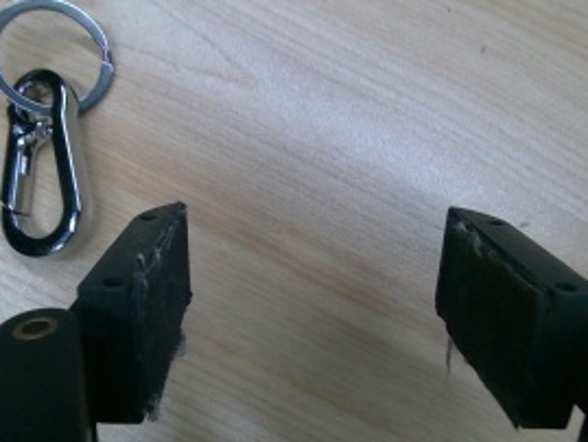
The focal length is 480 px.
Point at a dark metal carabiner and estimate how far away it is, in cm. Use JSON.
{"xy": [36, 130], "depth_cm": 12.2}
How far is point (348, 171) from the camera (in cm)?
12.8
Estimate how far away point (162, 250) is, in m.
0.083
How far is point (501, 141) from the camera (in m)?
0.132
